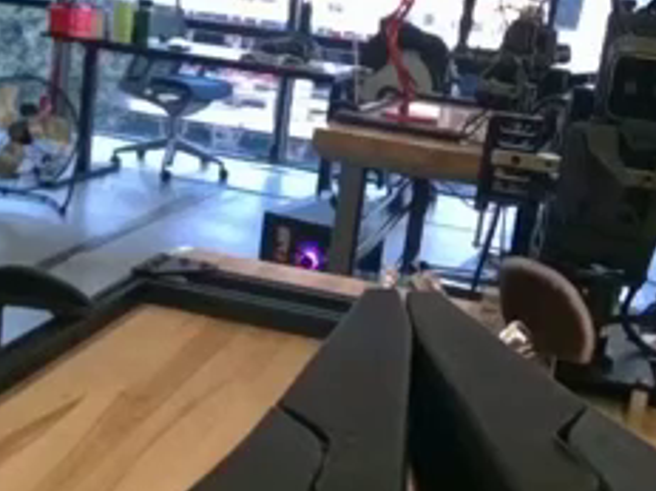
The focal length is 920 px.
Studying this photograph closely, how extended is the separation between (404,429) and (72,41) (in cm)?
486.0

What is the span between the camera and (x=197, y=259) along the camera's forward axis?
0.893 meters

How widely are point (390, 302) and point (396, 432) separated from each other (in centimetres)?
3.3

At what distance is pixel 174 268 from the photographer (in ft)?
2.847

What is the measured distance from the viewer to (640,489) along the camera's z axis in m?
0.063

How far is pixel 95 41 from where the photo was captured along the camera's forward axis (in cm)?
460.7

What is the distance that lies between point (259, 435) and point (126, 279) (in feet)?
2.547

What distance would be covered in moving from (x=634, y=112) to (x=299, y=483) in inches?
21.78

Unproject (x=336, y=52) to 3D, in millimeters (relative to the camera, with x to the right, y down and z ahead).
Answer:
(42, -950, 4465)

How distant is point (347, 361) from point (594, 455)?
2.5 centimetres

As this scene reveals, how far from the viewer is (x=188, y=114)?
187.54 inches

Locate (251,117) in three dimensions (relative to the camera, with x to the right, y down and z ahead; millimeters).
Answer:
(-392, -659, 4685)

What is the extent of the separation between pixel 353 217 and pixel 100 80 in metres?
3.108

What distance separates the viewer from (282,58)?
444.7 centimetres

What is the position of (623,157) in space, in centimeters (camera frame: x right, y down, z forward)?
(18.1, -5.5, 56.2)

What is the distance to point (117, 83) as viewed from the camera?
4.855 metres

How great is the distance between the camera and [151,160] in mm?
5108

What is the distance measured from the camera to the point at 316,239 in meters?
2.691
